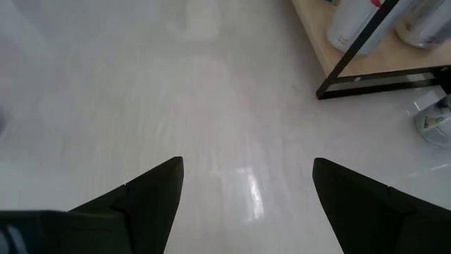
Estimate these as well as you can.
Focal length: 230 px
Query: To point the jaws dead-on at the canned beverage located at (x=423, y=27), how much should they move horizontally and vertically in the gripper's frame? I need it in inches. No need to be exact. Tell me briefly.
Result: It's 9 inches right and 3 inches up.
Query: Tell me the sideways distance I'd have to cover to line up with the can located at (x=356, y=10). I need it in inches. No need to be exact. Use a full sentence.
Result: In the left-right direction, the can located at (x=356, y=10) is displaced from the claw by 5 inches right.
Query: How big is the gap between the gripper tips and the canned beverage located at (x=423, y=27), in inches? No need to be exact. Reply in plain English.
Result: Straight-line range from the fingertips to the canned beverage located at (x=423, y=27): 12 inches.
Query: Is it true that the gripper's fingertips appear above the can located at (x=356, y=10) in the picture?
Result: No.
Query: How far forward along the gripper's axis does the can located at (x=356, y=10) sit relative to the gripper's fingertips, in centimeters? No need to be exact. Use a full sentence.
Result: The forward offset of the can located at (x=356, y=10) from the gripper's fingertips along the gripper's pointing direction is 17 centimeters.
